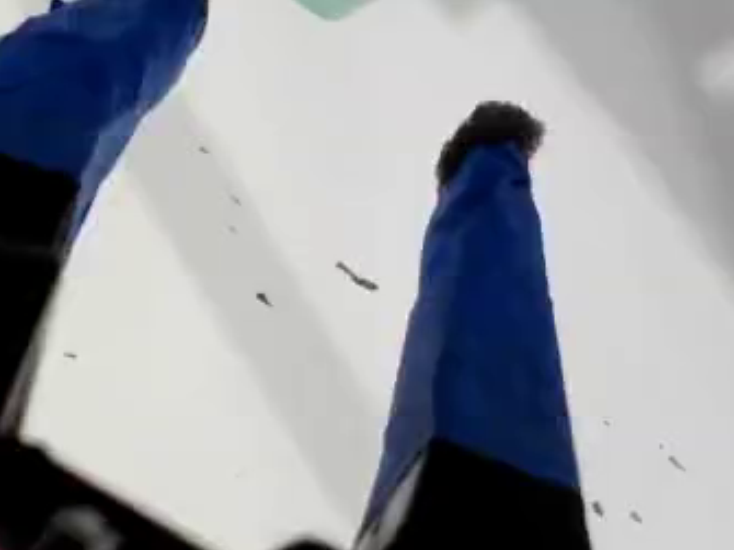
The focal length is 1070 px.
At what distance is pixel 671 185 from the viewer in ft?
0.63

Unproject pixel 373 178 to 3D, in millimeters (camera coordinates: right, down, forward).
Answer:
(1, -21, 229)

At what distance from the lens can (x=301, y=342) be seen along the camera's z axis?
27.5 centimetres

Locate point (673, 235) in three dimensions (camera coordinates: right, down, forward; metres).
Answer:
(0.058, -0.007, 0.200)

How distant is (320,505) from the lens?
1.032ft

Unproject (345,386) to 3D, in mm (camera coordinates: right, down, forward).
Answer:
(-5, 28, 277)

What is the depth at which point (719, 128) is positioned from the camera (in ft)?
0.59

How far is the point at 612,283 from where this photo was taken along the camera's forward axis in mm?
214

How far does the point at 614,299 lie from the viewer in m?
0.22

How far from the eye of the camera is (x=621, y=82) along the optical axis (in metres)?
0.19

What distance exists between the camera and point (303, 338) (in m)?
0.27

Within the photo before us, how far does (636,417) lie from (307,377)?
8.9 centimetres

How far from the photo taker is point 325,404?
11.23 inches
